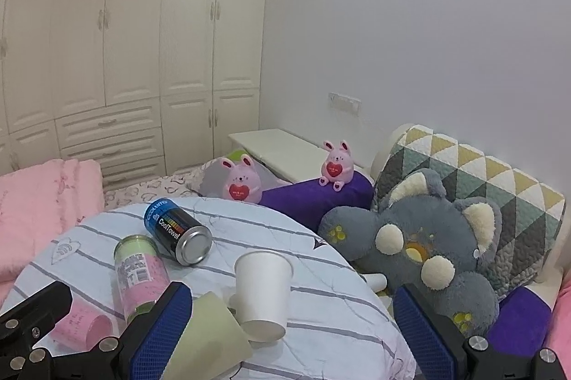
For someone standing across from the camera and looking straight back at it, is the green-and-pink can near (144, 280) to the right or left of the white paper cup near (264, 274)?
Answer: right
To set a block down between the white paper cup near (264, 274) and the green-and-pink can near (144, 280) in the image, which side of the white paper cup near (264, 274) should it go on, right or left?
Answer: left
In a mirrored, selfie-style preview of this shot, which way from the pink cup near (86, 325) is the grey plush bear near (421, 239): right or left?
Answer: left
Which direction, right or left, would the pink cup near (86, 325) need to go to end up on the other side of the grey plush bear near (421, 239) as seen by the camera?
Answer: right
